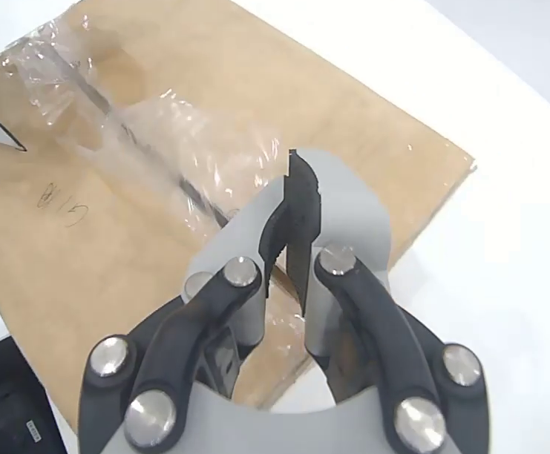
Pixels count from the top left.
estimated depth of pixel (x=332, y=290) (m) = 0.083
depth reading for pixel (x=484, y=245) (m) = 0.334
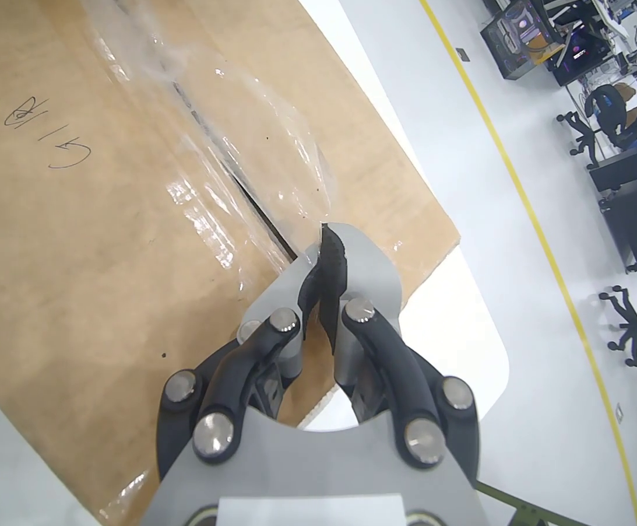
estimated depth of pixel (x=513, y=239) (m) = 1.809
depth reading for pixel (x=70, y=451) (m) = 0.096
